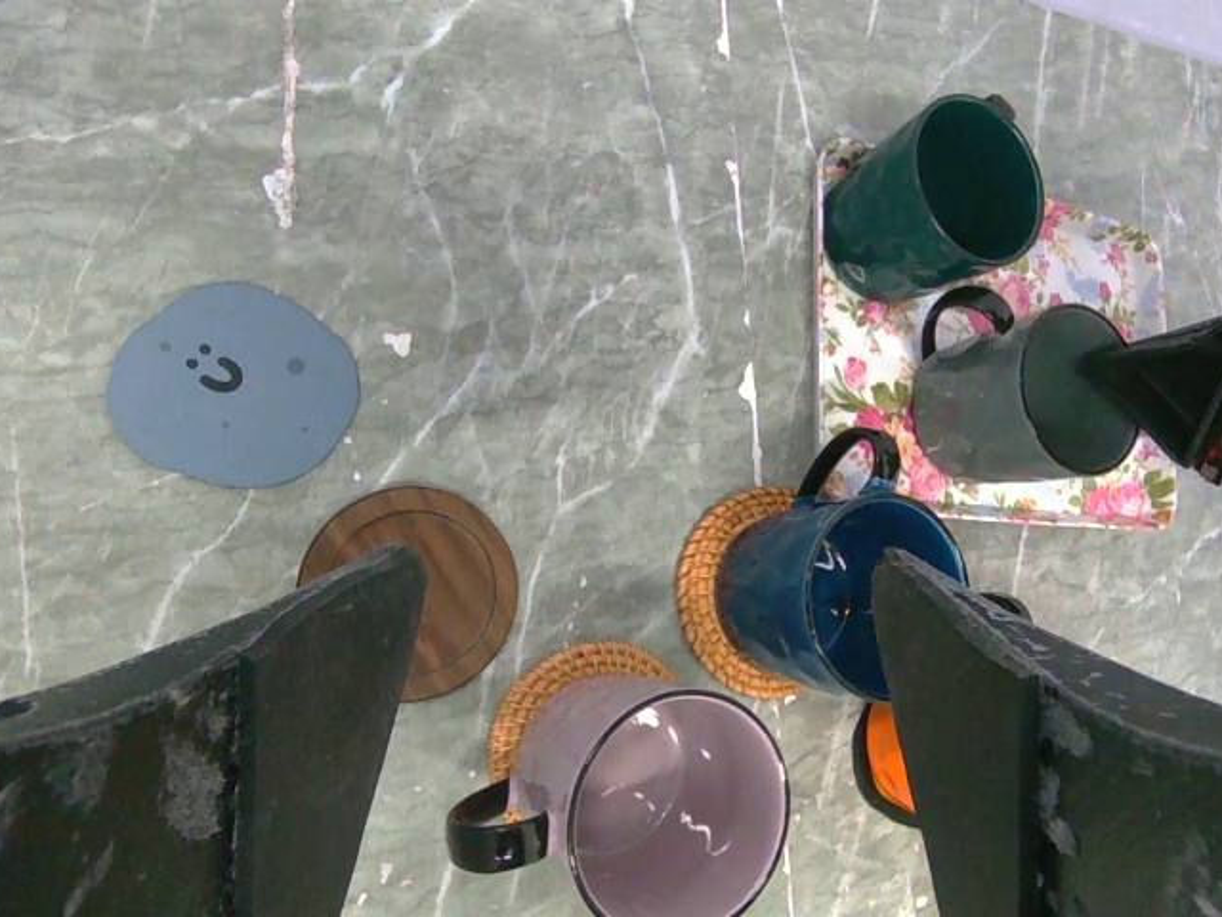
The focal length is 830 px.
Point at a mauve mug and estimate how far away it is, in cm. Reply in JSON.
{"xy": [646, 788], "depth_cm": 37.6}
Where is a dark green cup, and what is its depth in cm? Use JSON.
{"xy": [917, 191], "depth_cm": 39.0}
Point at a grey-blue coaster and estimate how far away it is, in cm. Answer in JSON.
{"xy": [230, 396], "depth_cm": 32.9}
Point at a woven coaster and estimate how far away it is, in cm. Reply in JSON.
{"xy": [753, 505], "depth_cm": 42.6}
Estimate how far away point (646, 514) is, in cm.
40.5
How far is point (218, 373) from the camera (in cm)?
32.8
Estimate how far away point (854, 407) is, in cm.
46.5
